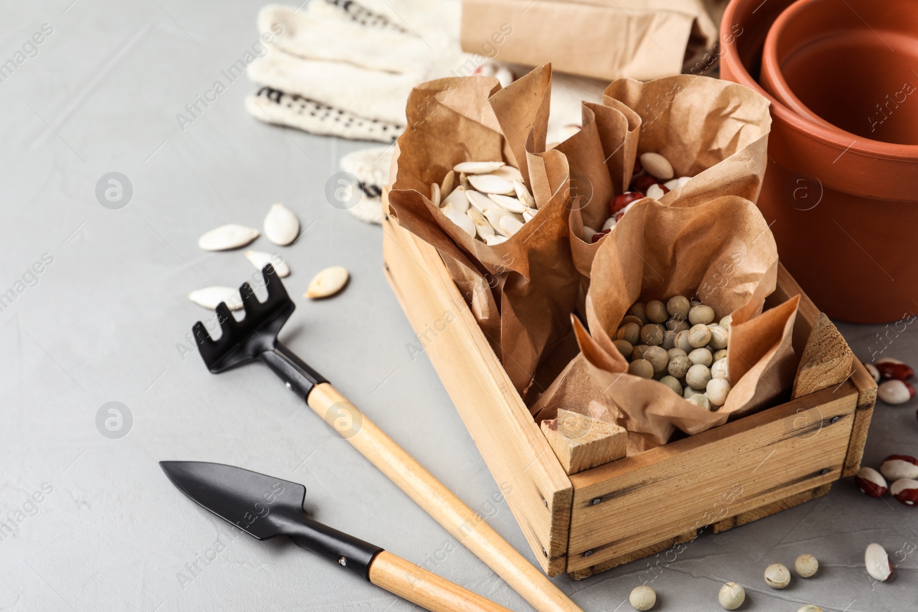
Input: The brown paper wrapping at 535,248 and the pumpkin seed at 227,238: which of them is farther from the lens?
A. the brown paper wrapping
B. the pumpkin seed
Output: B
Input: Determine the distance from the black trowel blade at 241,495 to the brown paper wrapping at 535,248.
A. 0.509m
B. 0.114m
C. 0.241m
Output: B
Input: What's the depth of the wooden crate slat at 482,394 in this frame?
A. 1.396m
B. 0.715m
C. 0.366m
Output: C
Input: Which one is more in the foreground, pixel 540,3 or the wooden crate at 647,478?
A. the wooden crate at 647,478
B. pixel 540,3
Output: A
Input: Depth ordering question: the black trowel blade at 241,495 in front of pixel 166,110 relative to the camera?
A. Yes
B. No
Output: A
Input: How far from the camera would you say pixel 187,52 is?
A. 0.343m
B. 0.876m
C. 1.400m
D. 0.548m
Output: D
Input: Pixel 112,429 — depth?
A. 2.962m
B. 0.785m
C. 0.404m
D. 1.525m
Output: C
